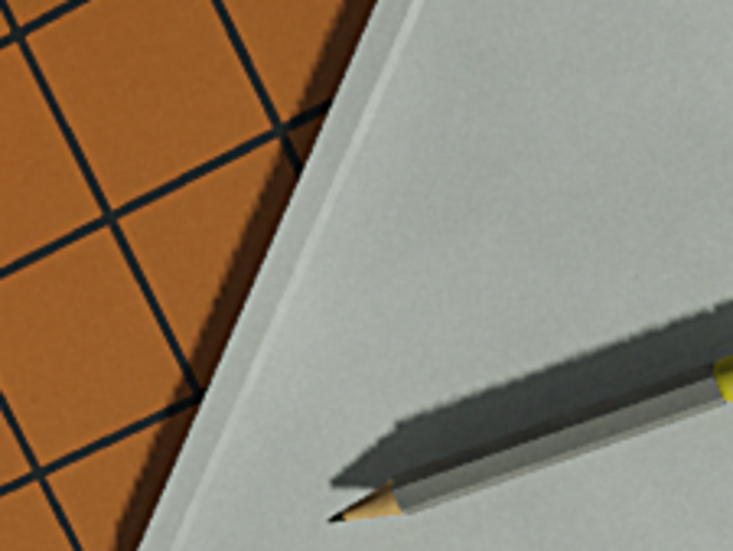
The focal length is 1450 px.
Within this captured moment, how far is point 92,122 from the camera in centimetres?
28.5

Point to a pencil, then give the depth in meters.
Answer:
[565, 438], 0.255 meters

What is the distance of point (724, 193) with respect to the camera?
250mm

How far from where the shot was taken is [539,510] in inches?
10.48

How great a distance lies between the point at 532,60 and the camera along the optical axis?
0.842ft

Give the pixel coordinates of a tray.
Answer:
(542,259)

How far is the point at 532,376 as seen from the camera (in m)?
0.264
